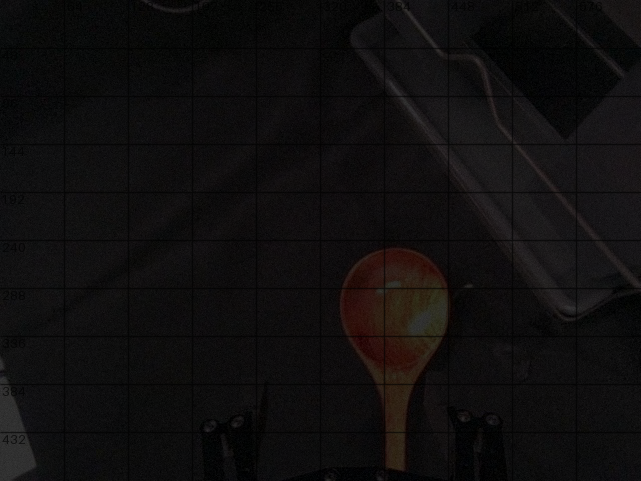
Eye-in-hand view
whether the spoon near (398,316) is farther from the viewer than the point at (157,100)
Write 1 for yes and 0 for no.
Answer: 0
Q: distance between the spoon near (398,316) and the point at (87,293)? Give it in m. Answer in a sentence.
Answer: Between the spoon near (398,316) and the point at (87,293), the distance is 0.22 meters.
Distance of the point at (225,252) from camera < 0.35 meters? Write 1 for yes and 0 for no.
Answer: 1
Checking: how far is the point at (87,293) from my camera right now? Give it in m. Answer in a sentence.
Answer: The point at (87,293) has a depth from the camera of 0.28 meters.
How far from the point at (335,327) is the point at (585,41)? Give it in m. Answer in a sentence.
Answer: Going straight from the point at (585,41) to the point at (335,327) covers 0.25 meters.
